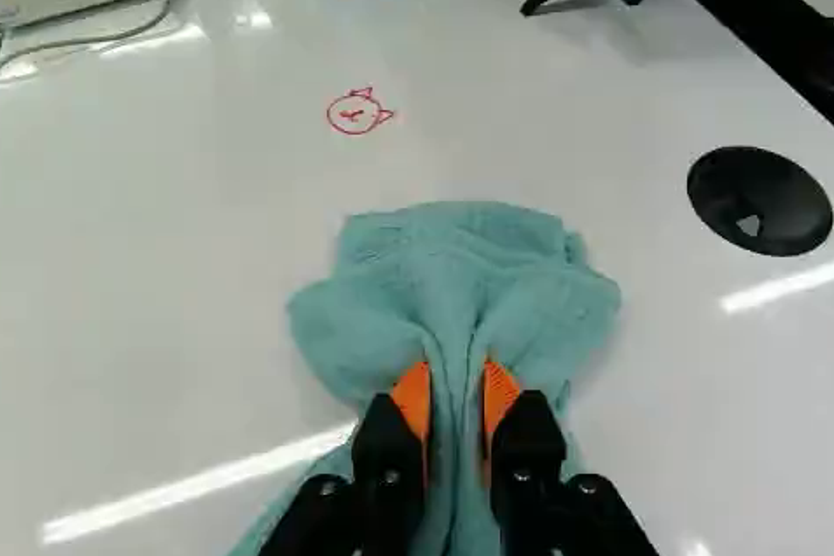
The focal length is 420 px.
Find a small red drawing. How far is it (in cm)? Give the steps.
Position in the image: (357, 114)
Edges: (332, 127), (377, 100)
Size in pixels = √((377 − 332)² + (127 − 100)²) = 52 px
Physical size ≈ 4.1 cm
Distance = focal length × physical size / size in pixels = 420 × 4.1 / 52 = 33.1 cm
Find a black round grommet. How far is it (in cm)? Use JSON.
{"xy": [761, 200], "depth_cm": 26.6}
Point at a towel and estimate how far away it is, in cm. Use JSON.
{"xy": [453, 282], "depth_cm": 21.6}
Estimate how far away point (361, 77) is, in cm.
32.6
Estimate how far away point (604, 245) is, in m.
0.254
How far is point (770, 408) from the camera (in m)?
0.210
